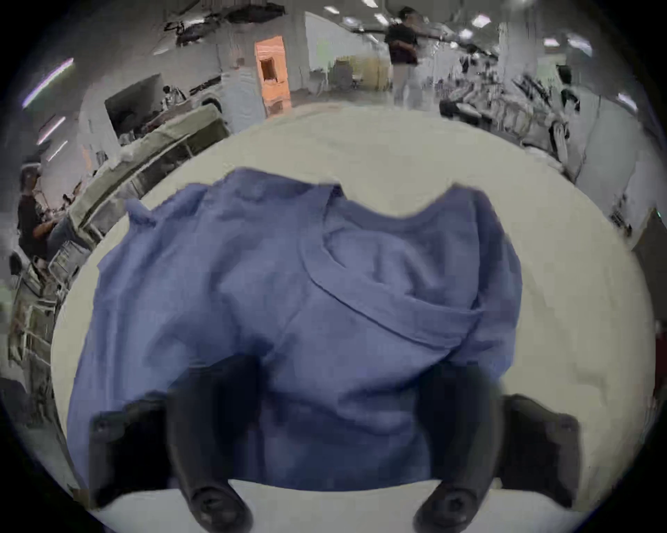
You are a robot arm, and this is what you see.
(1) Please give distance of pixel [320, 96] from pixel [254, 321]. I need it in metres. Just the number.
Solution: 5.98
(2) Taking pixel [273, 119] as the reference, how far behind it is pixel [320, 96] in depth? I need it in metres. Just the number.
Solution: 3.49
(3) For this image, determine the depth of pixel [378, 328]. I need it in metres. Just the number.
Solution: 0.13
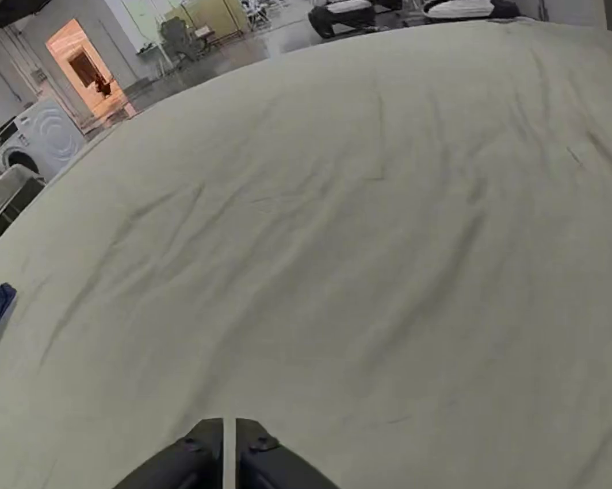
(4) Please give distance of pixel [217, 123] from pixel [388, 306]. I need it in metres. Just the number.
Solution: 0.51
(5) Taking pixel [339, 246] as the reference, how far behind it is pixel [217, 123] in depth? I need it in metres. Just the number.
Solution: 0.33
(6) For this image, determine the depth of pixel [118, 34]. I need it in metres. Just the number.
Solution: 5.08
